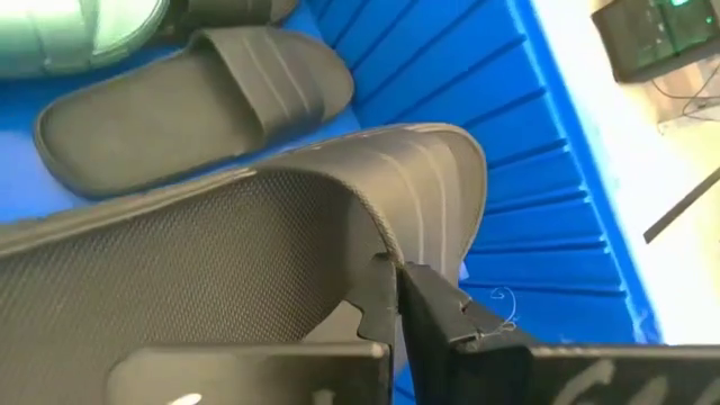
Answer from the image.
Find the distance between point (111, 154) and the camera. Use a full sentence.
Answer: The depth of point (111, 154) is 243mm.
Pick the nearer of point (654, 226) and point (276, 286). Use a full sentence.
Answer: The nearer to the camera, of point (654, 226) and point (276, 286), is point (276, 286).
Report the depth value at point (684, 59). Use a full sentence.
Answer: The distance between the lens and point (684, 59) is 1929mm.
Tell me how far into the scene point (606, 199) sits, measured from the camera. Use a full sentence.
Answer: From the viewpoint of this photo, point (606, 199) is 212mm away.
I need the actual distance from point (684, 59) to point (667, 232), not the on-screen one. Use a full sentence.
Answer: The distance from point (684, 59) to point (667, 232) is 973mm.
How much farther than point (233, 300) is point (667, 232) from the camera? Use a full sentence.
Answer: Point (667, 232) sits deeper in the scene than point (233, 300), by 2011mm.
